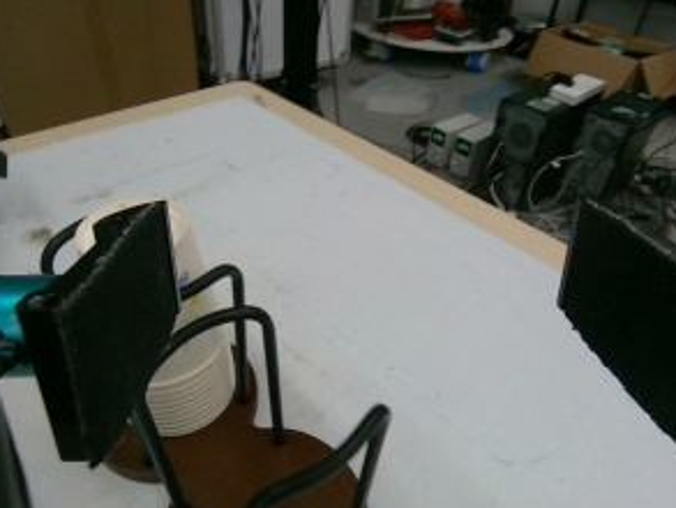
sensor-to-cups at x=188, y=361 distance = 10 inches
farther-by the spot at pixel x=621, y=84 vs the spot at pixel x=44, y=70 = 21 inches
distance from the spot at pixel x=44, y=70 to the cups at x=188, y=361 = 72 inches
